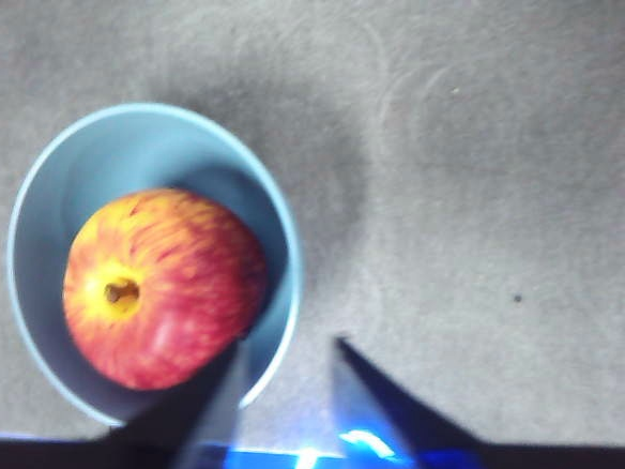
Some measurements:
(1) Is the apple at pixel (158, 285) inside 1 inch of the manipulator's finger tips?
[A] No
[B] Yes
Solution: A
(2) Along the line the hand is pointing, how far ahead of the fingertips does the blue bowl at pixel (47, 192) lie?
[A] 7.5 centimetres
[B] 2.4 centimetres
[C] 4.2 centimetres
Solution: A
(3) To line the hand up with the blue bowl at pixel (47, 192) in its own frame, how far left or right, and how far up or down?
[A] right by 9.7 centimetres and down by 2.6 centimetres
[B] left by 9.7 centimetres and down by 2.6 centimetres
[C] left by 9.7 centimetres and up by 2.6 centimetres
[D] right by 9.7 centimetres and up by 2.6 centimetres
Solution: C
